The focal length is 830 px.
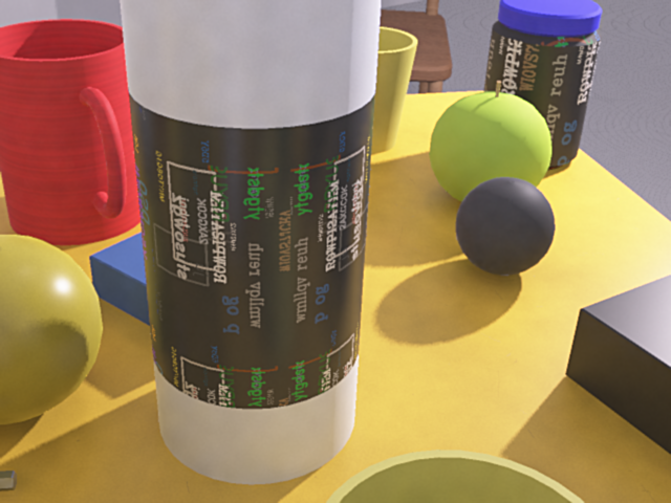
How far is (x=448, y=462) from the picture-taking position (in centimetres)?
24.0

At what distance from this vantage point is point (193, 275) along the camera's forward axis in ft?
0.961

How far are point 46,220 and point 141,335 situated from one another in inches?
4.56

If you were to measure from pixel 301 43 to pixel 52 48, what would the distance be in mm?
321

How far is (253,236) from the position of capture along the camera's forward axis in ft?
0.920

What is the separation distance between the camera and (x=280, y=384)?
315 mm

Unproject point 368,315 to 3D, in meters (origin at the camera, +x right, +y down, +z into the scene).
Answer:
(0.018, 0.035, 0.446)

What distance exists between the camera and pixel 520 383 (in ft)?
1.318

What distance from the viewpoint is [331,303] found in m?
0.309

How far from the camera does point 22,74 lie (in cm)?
44.6

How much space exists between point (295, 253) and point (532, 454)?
0.494 ft

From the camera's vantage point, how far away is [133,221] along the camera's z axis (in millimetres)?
519

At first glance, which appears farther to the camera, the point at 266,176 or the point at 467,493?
the point at 266,176

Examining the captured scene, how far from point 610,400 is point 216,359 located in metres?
0.190

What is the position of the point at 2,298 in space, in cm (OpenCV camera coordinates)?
(-13.0, 1.8, 32.5)

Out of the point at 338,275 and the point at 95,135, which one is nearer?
the point at 338,275

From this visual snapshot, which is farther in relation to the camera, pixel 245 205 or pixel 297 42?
pixel 245 205
